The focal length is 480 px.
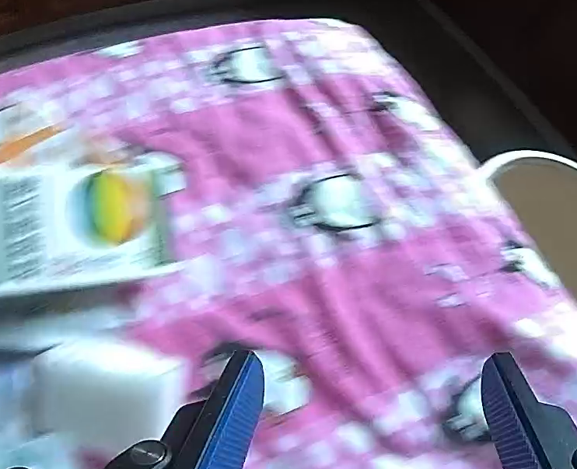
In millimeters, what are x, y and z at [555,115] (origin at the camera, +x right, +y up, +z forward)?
(721, 338, 1144)

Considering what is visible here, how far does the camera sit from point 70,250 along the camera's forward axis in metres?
0.191

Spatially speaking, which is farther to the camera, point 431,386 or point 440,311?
point 440,311

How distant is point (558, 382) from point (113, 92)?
33.6cm

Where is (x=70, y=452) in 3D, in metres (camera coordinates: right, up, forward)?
(-0.091, -0.085, 0.165)

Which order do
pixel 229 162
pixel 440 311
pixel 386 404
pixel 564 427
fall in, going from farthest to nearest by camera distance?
pixel 229 162 → pixel 440 311 → pixel 386 404 → pixel 564 427

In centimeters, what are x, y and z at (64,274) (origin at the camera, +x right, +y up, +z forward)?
(-9.6, -1.6, 18.8)

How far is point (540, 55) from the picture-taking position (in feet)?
3.692

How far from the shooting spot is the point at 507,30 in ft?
3.931

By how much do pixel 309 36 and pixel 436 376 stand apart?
28.7 cm

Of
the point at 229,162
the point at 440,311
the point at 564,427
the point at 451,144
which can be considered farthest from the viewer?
the point at 451,144

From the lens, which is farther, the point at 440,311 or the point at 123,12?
the point at 123,12

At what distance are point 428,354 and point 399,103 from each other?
7.59 inches

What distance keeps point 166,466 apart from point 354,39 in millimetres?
385

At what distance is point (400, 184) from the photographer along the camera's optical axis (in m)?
0.298

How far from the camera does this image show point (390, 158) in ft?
1.018

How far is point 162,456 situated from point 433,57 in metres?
1.447

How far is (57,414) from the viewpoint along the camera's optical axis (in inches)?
6.54

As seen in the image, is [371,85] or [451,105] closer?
[371,85]

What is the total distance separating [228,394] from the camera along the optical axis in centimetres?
9.8

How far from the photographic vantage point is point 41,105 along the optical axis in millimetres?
302

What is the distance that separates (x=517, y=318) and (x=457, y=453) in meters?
0.088

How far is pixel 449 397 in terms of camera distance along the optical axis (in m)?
0.221
